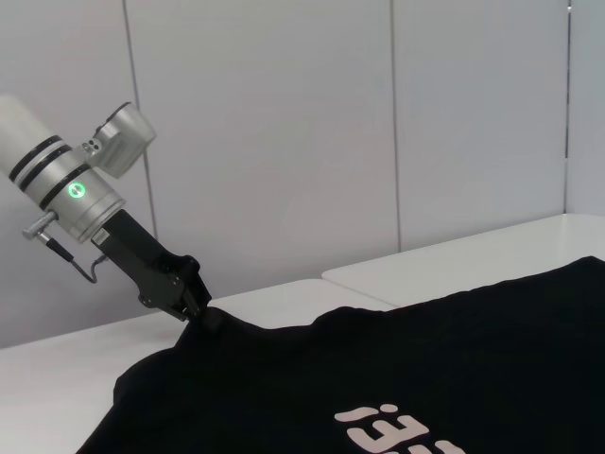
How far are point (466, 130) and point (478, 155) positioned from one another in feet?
0.180

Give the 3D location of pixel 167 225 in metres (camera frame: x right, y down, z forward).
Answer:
(-0.192, -0.004, 0.786)

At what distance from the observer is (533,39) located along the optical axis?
1037 millimetres

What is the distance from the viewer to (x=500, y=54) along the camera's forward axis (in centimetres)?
100.7

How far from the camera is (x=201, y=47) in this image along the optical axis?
0.770 metres

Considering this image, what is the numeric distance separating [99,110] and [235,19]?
0.721 feet

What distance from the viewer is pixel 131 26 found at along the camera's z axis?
72.8 cm

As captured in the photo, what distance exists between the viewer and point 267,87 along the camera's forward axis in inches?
32.34

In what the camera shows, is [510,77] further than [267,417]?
Yes

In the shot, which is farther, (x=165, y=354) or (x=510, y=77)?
(x=510, y=77)

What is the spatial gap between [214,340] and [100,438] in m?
0.175

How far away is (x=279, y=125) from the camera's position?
83.8 cm

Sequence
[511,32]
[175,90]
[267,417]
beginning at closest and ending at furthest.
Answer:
[267,417]
[175,90]
[511,32]

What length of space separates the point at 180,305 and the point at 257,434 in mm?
208

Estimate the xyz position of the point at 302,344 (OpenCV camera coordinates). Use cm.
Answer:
(-0.5, 11.6, 57.0)

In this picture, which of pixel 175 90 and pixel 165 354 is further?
pixel 175 90

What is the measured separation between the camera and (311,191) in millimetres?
880

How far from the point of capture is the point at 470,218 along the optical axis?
103.9 cm

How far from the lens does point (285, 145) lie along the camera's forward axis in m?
0.847

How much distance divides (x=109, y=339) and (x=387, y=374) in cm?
32.6

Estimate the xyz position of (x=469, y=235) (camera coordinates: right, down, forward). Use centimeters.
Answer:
(29.3, 1.2, 104.2)

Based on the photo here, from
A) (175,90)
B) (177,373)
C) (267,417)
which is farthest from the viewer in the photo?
(175,90)

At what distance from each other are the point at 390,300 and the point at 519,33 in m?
0.597
